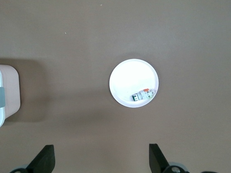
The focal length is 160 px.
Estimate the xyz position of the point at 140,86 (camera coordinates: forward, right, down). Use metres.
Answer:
(0.623, 0.097, 0.001)

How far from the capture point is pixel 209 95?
62.5 cm

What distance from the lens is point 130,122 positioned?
2.124 ft

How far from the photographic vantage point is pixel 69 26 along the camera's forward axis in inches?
23.73

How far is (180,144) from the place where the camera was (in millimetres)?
655

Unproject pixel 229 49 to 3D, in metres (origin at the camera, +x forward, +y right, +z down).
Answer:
(0.600, 0.425, -0.136)

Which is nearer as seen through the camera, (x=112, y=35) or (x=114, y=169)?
(x=112, y=35)

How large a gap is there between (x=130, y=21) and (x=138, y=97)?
285mm

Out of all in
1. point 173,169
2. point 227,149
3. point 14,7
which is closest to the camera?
point 173,169

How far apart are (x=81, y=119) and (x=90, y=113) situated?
43mm

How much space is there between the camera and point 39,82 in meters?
0.635

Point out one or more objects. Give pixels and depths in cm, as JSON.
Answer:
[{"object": "white plate", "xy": [128, 77], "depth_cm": 61.8}]

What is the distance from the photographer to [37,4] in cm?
59.5

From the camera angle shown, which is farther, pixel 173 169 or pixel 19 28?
pixel 19 28

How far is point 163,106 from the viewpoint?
63.6cm

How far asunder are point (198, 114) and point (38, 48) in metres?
0.679

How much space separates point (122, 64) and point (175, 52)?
0.202 meters

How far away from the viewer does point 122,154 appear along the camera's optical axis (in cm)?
66.7
